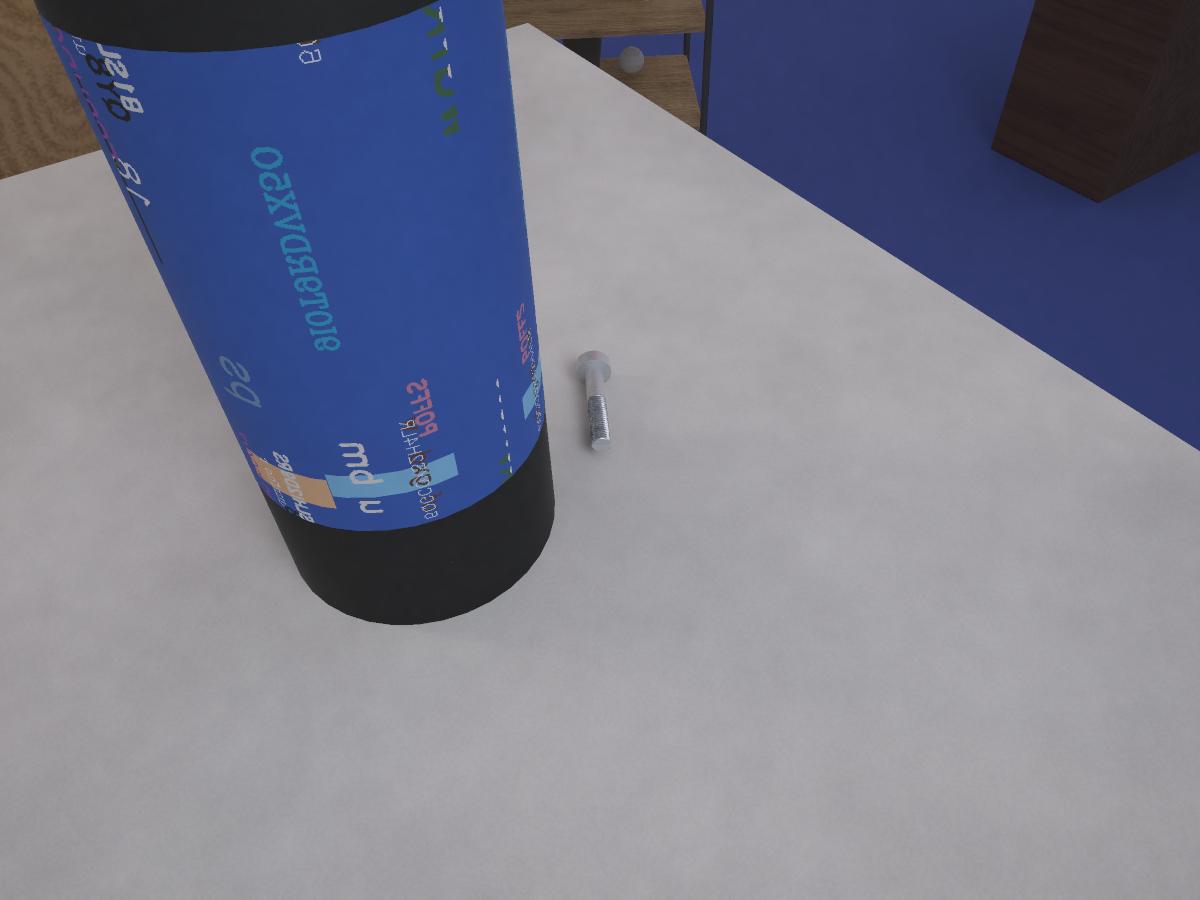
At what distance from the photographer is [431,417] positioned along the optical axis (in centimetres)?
19.0

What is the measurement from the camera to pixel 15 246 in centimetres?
36.7

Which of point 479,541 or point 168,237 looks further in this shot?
point 479,541

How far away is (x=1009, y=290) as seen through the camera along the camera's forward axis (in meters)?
1.654

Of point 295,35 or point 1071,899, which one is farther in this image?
point 1071,899

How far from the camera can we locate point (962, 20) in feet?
8.034

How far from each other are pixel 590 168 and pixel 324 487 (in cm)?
23.9

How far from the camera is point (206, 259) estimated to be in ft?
0.521

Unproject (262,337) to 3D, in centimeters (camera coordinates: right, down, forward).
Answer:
(-6.3, -2.1, 17.0)

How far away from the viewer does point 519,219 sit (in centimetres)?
18.8

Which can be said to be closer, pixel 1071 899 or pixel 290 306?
pixel 290 306

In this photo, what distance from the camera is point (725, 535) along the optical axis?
0.256 m

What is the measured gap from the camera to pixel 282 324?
0.545 feet

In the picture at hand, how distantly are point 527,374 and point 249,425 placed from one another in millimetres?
61

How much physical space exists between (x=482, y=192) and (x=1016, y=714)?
6.71 inches

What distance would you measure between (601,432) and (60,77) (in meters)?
0.414

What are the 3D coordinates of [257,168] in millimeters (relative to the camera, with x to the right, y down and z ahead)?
(-54, -44, 143)
